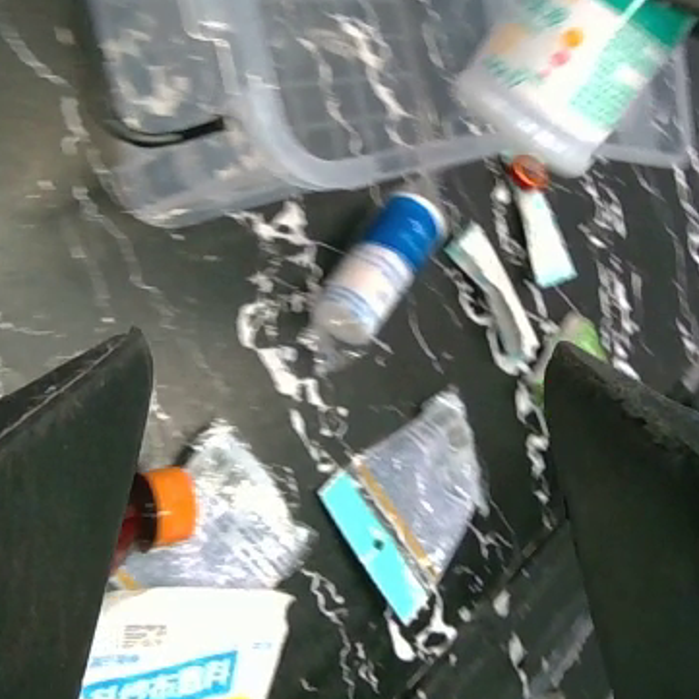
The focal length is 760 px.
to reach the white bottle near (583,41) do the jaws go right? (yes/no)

yes

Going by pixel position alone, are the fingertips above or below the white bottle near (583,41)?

In the picture, the fingertips are below the white bottle near (583,41).

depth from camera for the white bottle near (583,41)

Depth: 191 millimeters.

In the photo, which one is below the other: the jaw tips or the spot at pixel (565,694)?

The spot at pixel (565,694) appears below the jaw tips in the photo.

